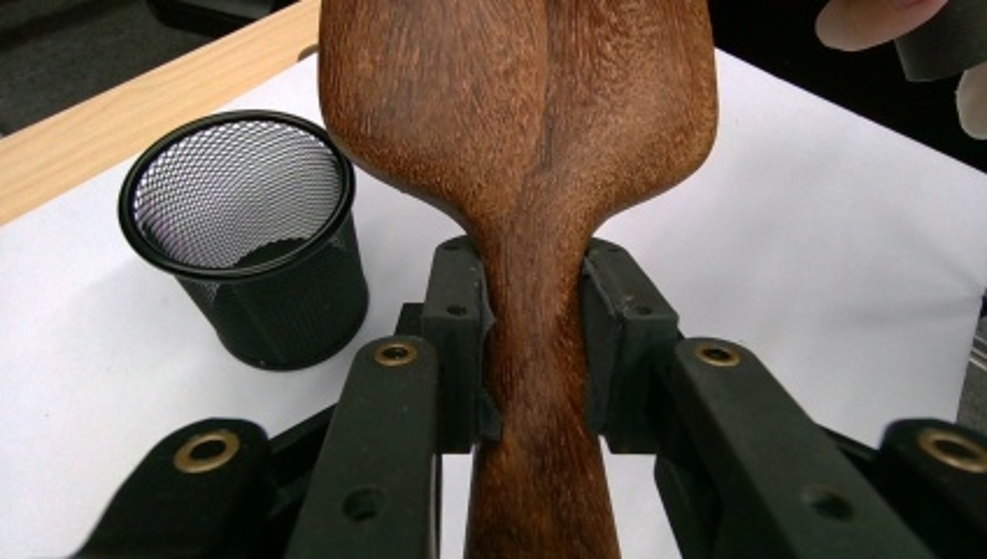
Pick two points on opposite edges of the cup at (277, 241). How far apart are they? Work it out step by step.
True span ≈ 12.3 cm
Edge pixels: (174, 131), (357, 327)
Apparent span = √((357 - 174)² + (327 - 131)²) = 268 px
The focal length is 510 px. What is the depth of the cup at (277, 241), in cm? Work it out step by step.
Distance from the camera = focal length · true span / apparent span = 510 · 12.3 / 268 = 23.4 cm
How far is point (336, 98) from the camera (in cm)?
8.5
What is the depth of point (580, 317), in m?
0.083
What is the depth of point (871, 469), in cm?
6.2
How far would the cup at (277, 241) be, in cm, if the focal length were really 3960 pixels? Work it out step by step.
Distance from the camera = focal length · true span / apparent span = 3960 · 12.3 / 268 = 181.7 cm
